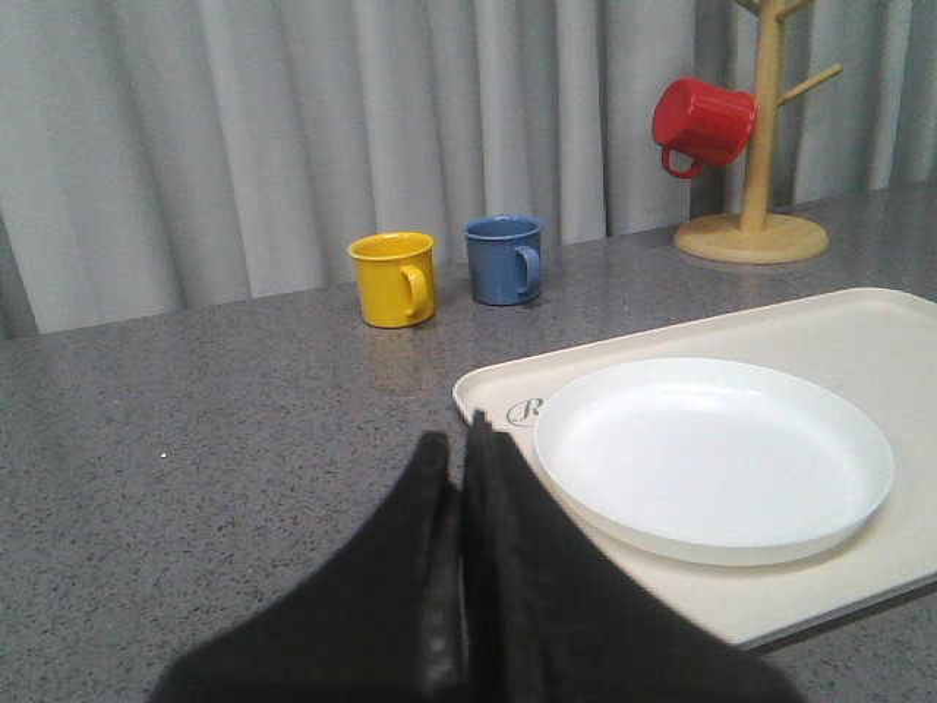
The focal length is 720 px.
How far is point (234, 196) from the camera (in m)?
0.700
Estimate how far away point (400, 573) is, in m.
0.075
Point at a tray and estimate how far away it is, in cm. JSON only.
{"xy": [864, 343], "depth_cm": 52.7}
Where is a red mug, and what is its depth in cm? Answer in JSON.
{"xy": [704, 120], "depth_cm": 67.1}
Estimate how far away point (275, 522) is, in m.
0.393
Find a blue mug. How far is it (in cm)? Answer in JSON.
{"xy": [502, 242], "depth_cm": 63.5}
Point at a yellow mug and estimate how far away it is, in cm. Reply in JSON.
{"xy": [391, 259], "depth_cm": 60.3}
